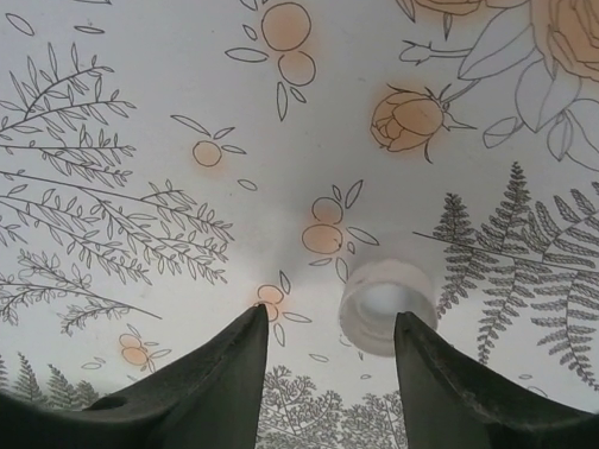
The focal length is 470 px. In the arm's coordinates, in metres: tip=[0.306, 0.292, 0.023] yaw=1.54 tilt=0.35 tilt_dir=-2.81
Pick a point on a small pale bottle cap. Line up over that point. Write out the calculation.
Small pale bottle cap: at (386, 304)
Going straight down, the gripper lands at: (335, 297)
Gap right in the picture ≈ 0.017 m
Gap up in the picture ≈ 0.000 m
Picture right, in the arm's axes = (cos(yaw), sin(yaw)) = (cos(1.54), sin(1.54)) = (0.031, 1.000)
Picture up, in the arm's axes = (-sin(yaw), cos(yaw)) = (-1.000, 0.031)
Move = gap right · picture right + gap up · picture up = 0.017 · (0.031, 1.000) + 0.000 · (-1.000, 0.031) = (0.001, 0.017) m
New position = tip + move = (0.306, 0.292) + (0.001, 0.017) = (0.307, 0.309) m
Length of the move = √(0.001² + 0.017²) = 0.017 m
Already lined up (within 0.02 m)? 0.017 < 0.02, so yes
